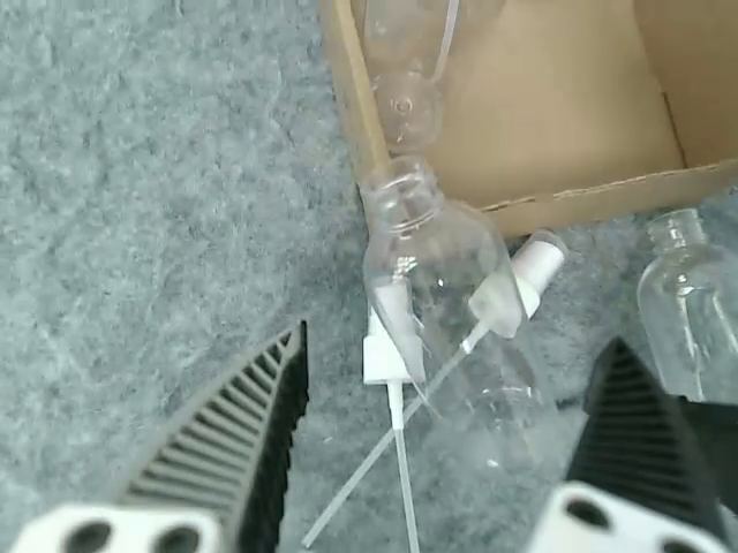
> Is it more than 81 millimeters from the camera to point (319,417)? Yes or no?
Yes.
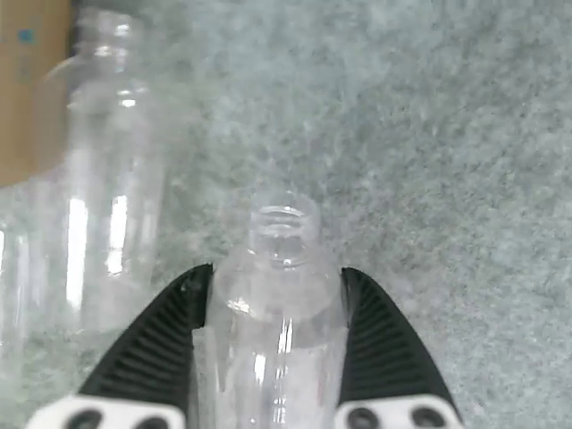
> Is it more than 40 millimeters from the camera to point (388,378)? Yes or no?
Yes.
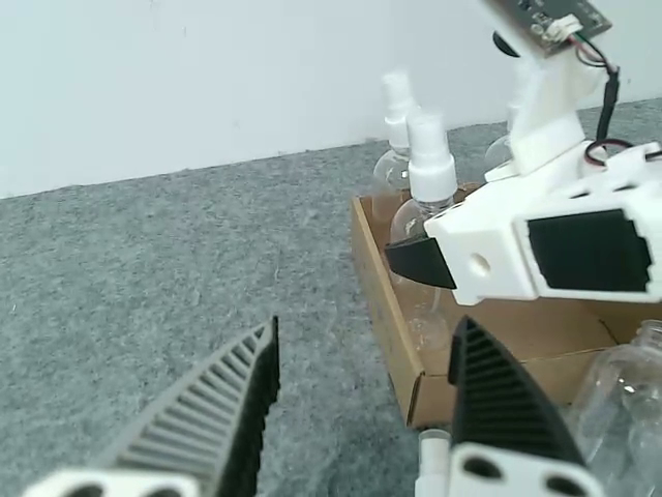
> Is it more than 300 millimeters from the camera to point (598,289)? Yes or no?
No.
